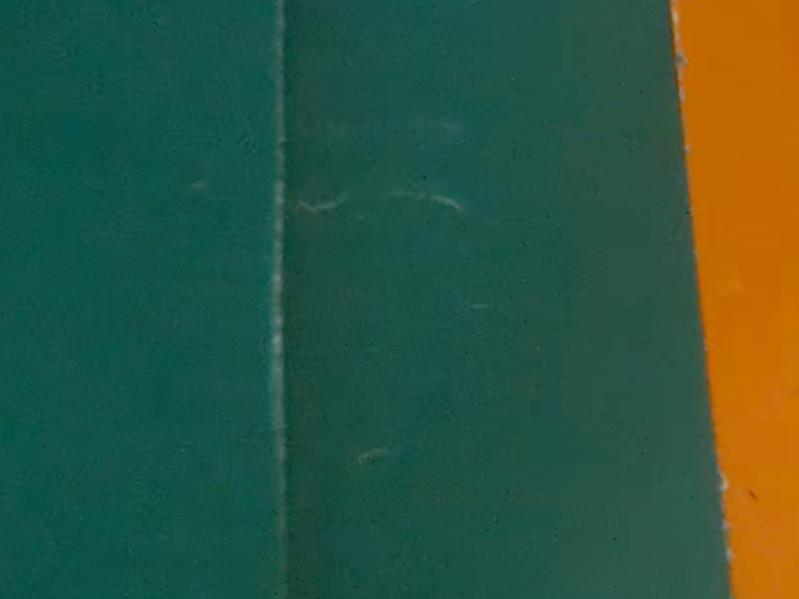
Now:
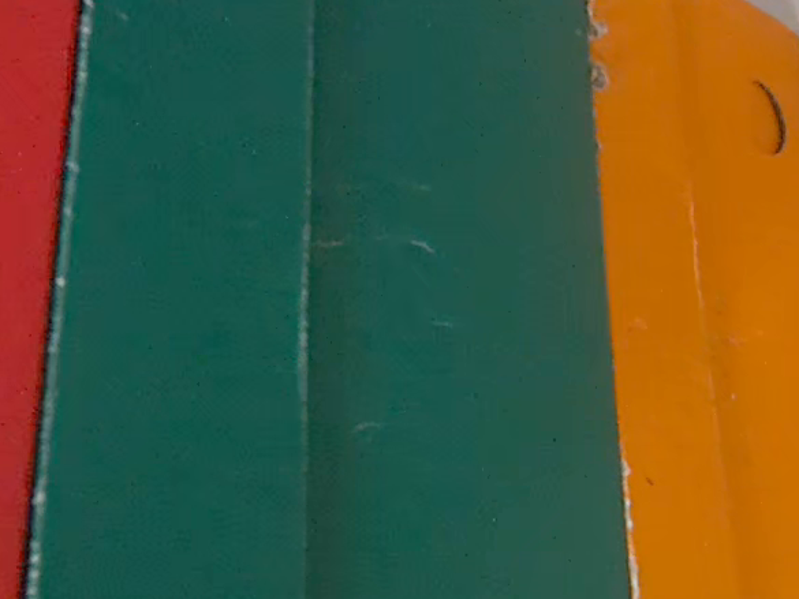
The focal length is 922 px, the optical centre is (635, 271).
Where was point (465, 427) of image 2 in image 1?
out of view
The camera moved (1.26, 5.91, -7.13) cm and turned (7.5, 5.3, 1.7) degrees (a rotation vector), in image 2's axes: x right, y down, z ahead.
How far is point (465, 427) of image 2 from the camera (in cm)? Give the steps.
Same point in image 1: out of view, so can't triangulate
Depth: about 18.9 cm
